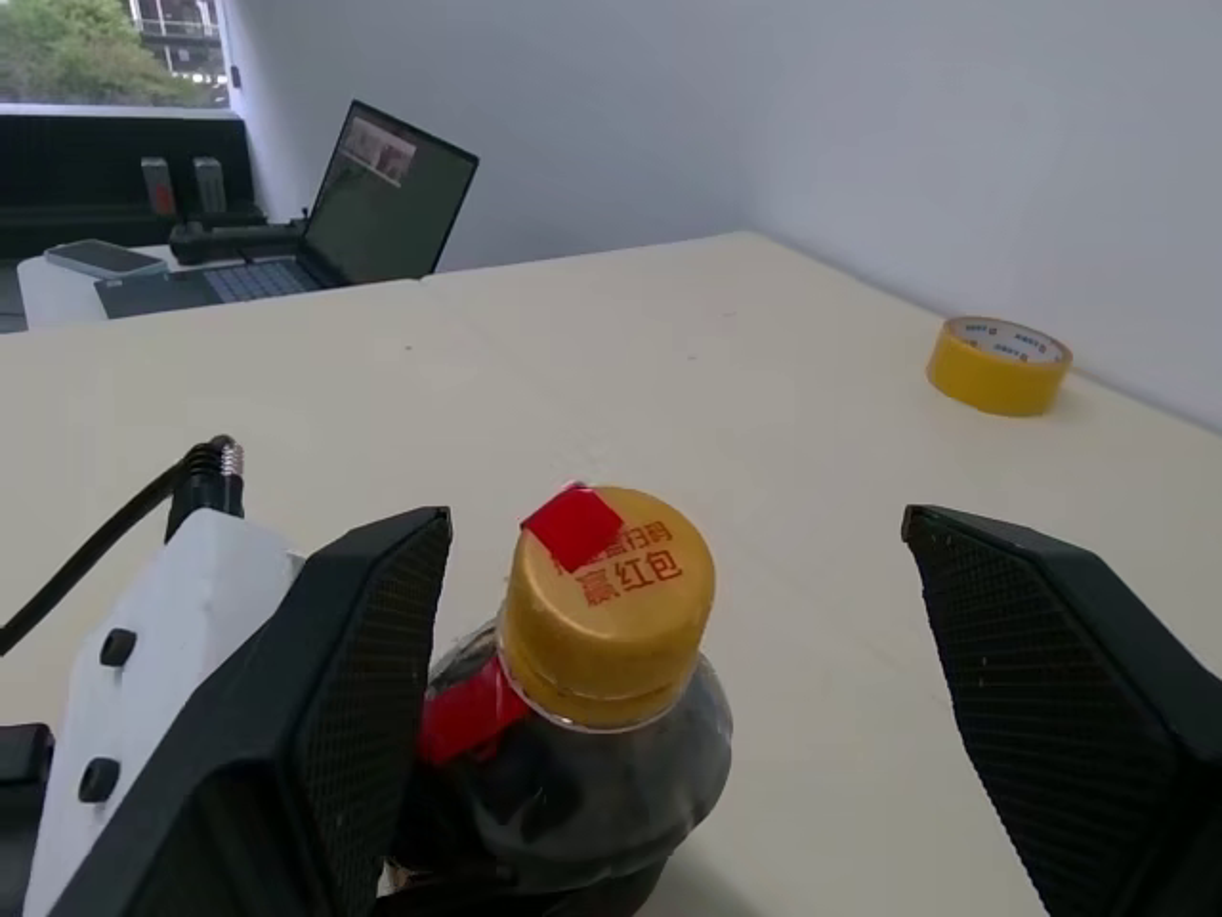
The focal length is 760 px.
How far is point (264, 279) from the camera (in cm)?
93.3
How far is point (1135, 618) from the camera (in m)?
0.070
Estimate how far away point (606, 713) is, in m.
0.108
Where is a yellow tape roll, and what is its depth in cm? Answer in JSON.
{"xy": [1003, 367], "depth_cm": 49.1}
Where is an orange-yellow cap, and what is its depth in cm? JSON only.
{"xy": [600, 639], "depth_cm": 9.7}
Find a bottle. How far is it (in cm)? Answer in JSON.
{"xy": [575, 755], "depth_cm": 11.7}
